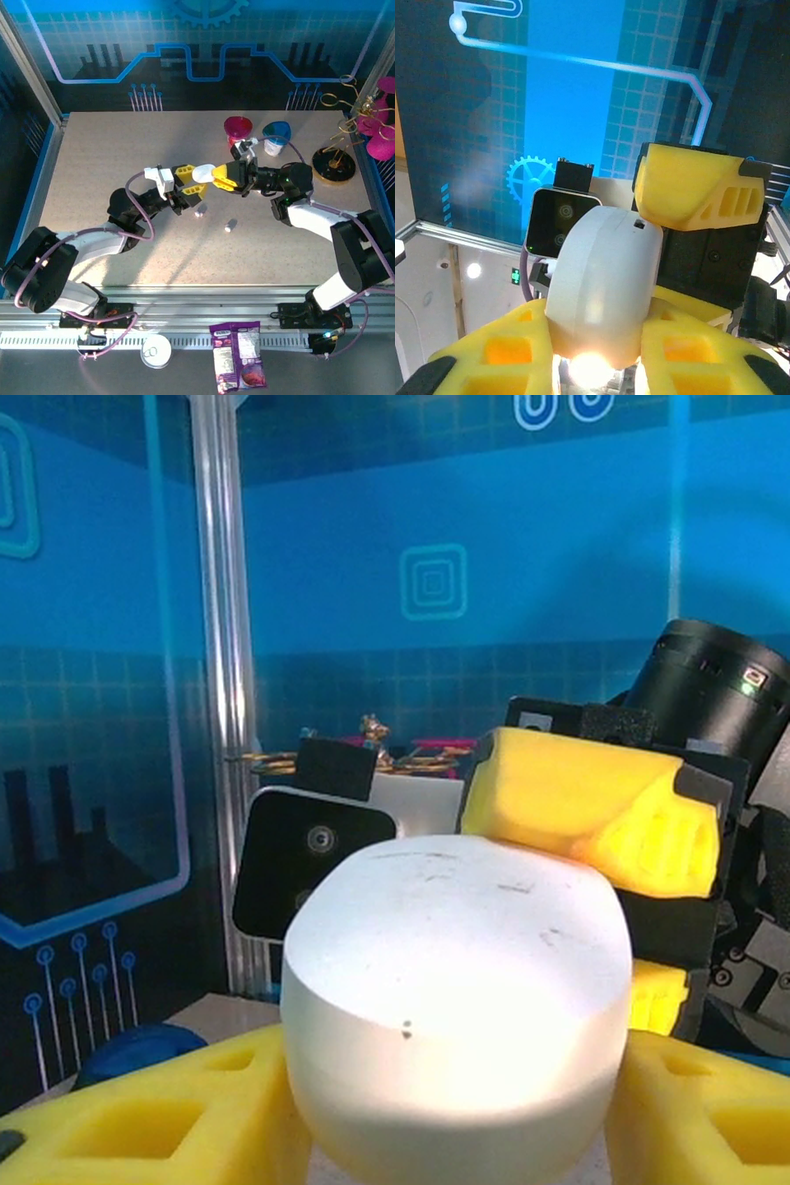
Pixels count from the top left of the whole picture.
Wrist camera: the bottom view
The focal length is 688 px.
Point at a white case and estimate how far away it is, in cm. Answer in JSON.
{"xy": [449, 994], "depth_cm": 6.3}
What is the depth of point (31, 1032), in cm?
61.4
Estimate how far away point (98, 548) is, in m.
0.659
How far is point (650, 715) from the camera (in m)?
0.177
